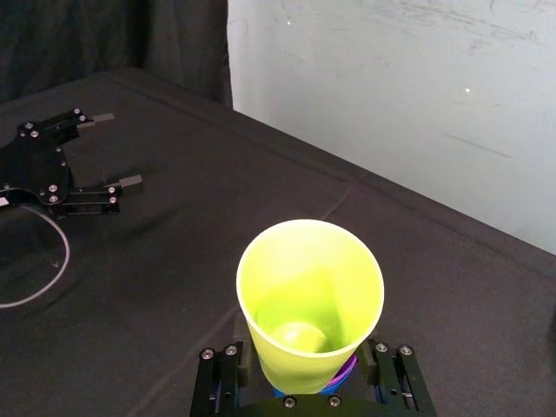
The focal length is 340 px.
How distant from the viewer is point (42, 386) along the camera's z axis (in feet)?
0.899

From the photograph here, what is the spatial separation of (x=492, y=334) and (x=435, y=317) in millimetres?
51

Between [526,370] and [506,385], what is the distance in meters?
0.025

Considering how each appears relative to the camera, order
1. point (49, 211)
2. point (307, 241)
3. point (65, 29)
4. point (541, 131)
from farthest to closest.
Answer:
point (65, 29), point (541, 131), point (49, 211), point (307, 241)

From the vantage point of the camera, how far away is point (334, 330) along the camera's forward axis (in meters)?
0.184

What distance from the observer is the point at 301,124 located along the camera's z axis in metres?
0.882

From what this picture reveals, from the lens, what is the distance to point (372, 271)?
15.2 centimetres

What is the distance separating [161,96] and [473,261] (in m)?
0.578

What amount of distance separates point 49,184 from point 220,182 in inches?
8.47

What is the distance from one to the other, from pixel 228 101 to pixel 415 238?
576 mm

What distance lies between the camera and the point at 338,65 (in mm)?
725

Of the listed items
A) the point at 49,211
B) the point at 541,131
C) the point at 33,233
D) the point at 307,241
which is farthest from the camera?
the point at 541,131

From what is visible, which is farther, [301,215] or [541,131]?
[541,131]

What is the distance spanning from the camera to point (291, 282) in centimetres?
17.7

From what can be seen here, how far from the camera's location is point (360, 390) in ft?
0.910

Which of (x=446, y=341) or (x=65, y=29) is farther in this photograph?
(x=65, y=29)

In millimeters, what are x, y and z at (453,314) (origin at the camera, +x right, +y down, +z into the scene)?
(166, 97, 327)

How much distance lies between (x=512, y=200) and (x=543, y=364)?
42.5cm

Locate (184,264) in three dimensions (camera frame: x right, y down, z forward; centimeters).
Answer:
(-10.3, 5.4, 36.3)

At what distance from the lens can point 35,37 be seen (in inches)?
23.24

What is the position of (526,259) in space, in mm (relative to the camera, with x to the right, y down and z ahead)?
(271, 50, 376)

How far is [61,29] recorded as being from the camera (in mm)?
613

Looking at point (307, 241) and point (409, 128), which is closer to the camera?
point (307, 241)
